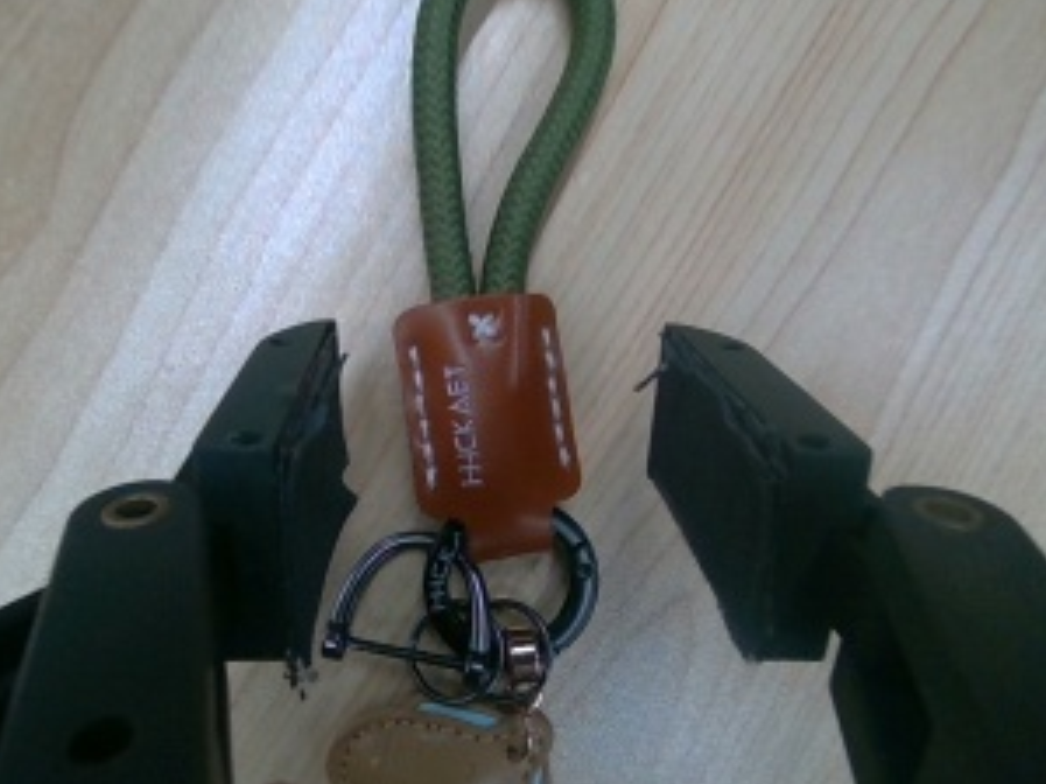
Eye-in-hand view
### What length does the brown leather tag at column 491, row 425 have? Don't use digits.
four centimetres

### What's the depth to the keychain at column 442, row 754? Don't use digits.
twelve centimetres

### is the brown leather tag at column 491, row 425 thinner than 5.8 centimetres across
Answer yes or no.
yes

